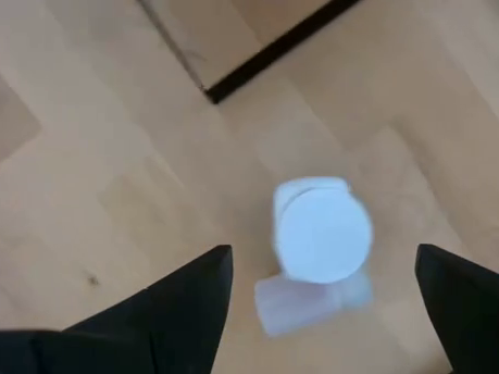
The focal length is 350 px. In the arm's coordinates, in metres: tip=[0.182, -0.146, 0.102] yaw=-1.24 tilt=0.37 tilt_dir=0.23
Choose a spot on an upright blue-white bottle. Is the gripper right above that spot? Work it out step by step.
Upright blue-white bottle: at (320, 235)
Going straight down, the gripper lands at: (311, 244)
Offset right in the picture ≈ 0.004 m
Offset up in the picture ≈ 0.003 m
Picture right, in the arm's axes = (cos(yaw), sin(yaw)) = (cos(-1.24), sin(-1.24)) = (0.325, -0.946)
Picture up, in the arm's axes = (-sin(yaw), cos(yaw)) = (0.946, 0.325)
Move = offset right × picture right + offset up × picture up = 0.004 × (0.325, -0.946) + 0.003 × (0.946, 0.325) = (0.004, -0.003) m
New position = tip + move = (0.182, -0.146) + (0.004, -0.003) = (0.186, -0.149) m
Distance to move = √(0.004² + (-0.003)²) = 0.005 m
Lined up (within 0.02 m)? 0.005 < 0.02, so yes
